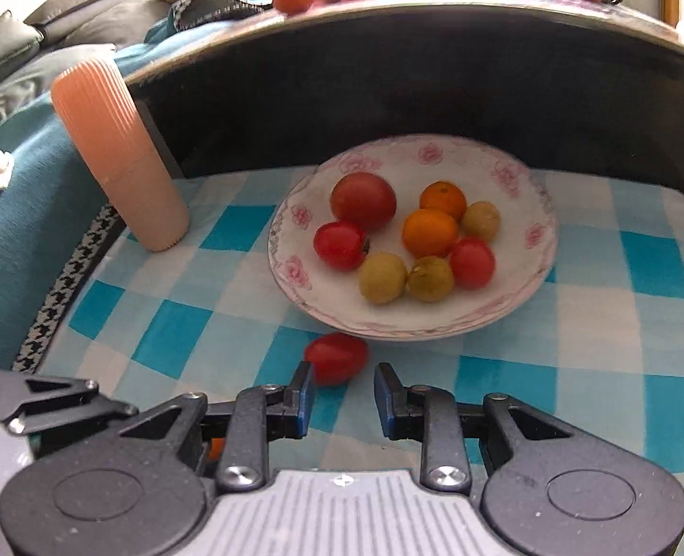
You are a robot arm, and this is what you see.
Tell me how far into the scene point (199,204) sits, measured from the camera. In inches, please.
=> Maybe 13.5 inches.
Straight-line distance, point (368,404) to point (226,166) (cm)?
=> Best guess: 29.5 centimetres.
